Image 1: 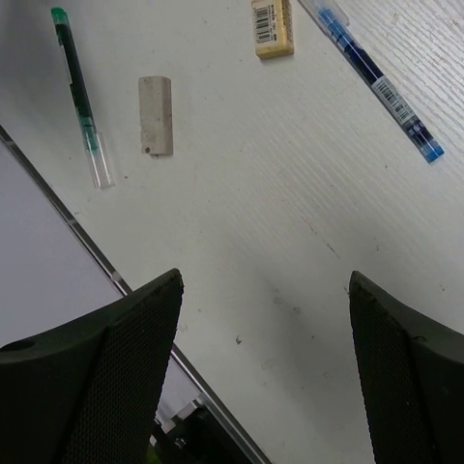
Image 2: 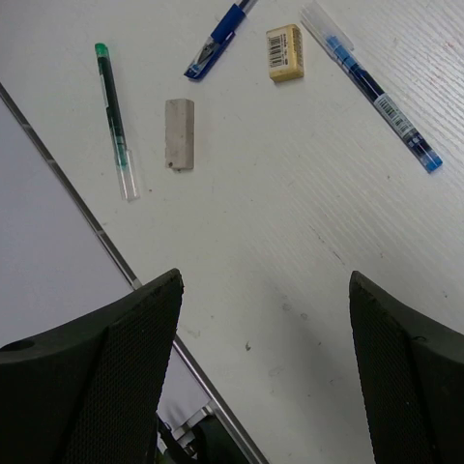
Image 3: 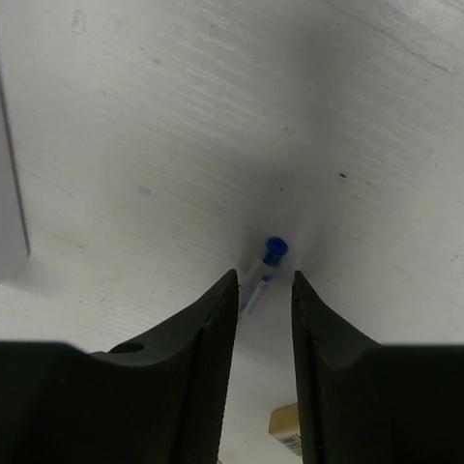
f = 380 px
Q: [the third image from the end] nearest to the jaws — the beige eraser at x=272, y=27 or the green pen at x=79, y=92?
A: The beige eraser — that one's closer.
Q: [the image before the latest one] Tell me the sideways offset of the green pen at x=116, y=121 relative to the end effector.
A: 14.0 cm to the left, approximately.
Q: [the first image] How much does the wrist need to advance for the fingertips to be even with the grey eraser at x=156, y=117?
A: Approx. 15.6 cm.
